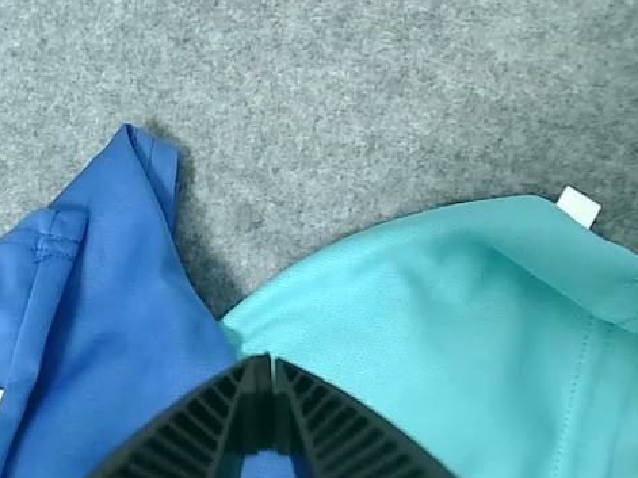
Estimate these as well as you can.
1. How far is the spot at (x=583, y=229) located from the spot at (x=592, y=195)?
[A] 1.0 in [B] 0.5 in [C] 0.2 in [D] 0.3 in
[A] 1.0 in
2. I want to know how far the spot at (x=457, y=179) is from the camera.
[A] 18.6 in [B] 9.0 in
[B] 9.0 in
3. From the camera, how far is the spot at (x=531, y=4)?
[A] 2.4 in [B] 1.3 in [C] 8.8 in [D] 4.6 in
[C] 8.8 in
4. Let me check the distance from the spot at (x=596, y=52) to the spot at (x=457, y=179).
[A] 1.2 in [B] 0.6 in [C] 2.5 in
[C] 2.5 in
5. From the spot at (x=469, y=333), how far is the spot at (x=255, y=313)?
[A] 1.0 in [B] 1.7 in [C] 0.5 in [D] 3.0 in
[D] 3.0 in
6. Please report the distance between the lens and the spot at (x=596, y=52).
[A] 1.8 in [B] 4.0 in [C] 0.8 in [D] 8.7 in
[D] 8.7 in
